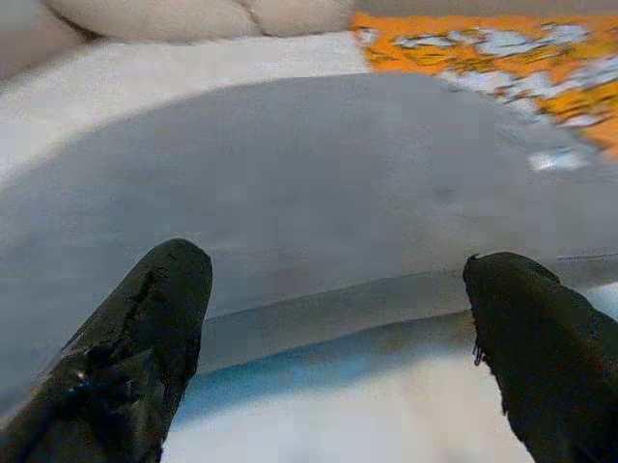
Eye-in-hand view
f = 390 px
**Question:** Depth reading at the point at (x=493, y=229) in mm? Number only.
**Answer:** 199

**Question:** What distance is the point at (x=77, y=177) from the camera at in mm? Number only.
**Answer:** 200

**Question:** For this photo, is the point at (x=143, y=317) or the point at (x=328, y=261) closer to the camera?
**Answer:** point at (x=143, y=317)

